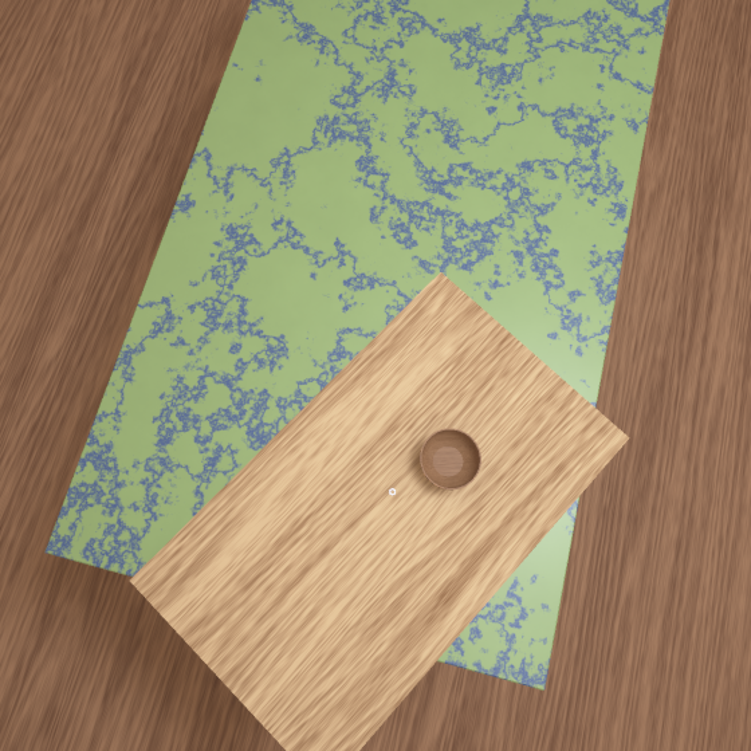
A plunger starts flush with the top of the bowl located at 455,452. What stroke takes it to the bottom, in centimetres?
3.2 centimeters

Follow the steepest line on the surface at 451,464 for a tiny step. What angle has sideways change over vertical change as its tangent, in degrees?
90 deg

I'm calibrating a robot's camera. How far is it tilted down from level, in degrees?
75 deg

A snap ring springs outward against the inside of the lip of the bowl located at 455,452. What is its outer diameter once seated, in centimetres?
8.8 centimeters

